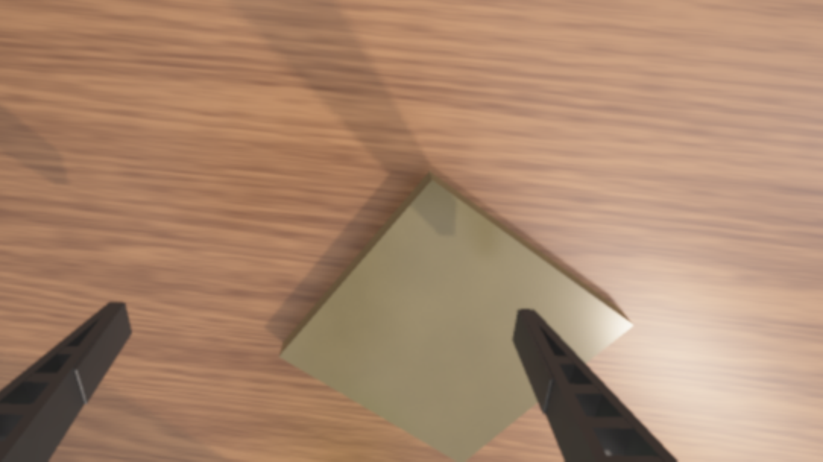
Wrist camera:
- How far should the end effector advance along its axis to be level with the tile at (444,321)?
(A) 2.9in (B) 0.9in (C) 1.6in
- B
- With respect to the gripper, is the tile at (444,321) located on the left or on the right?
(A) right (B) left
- A
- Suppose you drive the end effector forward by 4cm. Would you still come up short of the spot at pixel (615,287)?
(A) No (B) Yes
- A
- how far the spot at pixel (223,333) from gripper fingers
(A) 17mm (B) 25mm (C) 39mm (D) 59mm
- D
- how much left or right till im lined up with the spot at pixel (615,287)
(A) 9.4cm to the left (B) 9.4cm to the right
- B
